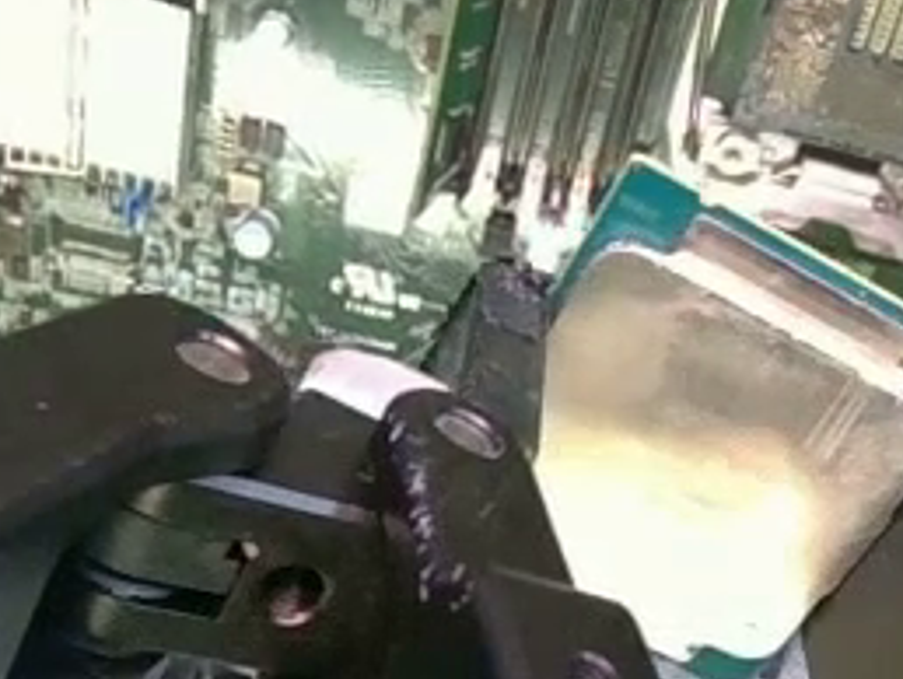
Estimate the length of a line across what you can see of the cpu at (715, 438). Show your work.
Actual size ~ 4.2 cm
Endpoints: (545, 340), (881, 534)
Apparent size = sqrt((881 - 545)**2 + (534 - 340)**2) = 388 px
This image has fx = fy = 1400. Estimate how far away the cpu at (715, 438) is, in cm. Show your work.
Depth = focal length * actual size / apparent size = 1400 * 4.2 / 388 = 15.2 cm
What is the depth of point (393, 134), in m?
0.30
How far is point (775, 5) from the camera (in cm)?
27.7
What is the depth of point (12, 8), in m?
0.28
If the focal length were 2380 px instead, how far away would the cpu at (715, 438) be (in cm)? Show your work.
Depth = focal length * actual size / apparent size = 2380 * 4.2 / 388 = 25.8 cm
